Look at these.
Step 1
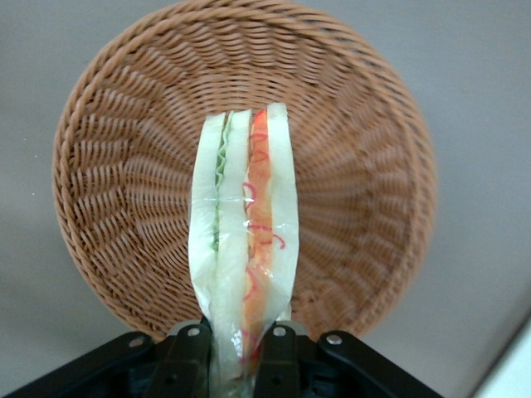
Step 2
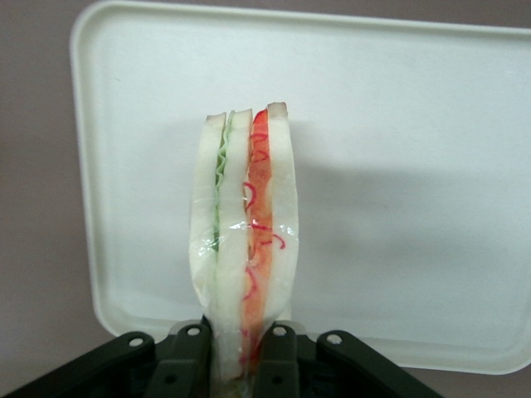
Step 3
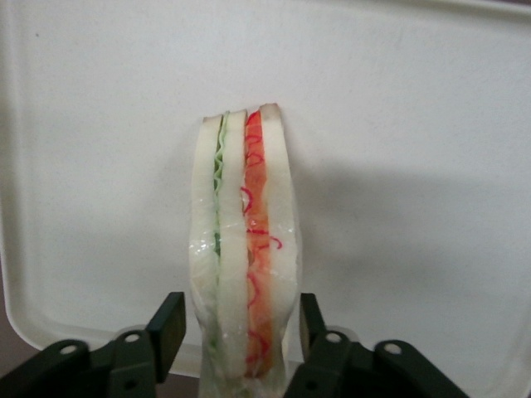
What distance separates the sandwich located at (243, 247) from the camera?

roughly 13.5 cm

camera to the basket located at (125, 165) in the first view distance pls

roughly 28.8 cm

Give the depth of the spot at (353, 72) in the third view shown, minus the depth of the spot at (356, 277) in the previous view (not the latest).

-8.2 cm

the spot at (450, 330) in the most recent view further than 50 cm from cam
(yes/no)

no

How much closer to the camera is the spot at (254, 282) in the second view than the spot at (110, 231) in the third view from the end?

16.0 cm

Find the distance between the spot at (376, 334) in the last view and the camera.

roughly 23.2 cm

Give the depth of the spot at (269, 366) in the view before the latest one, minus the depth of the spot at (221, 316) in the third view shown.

-4.1 cm

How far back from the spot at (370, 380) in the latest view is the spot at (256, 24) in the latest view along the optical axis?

roughly 7.9 cm

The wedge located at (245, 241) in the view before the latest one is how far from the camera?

roughly 13.2 cm

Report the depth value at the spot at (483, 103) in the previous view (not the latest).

roughly 22.3 cm

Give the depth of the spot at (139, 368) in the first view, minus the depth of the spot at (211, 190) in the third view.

-4.4 cm

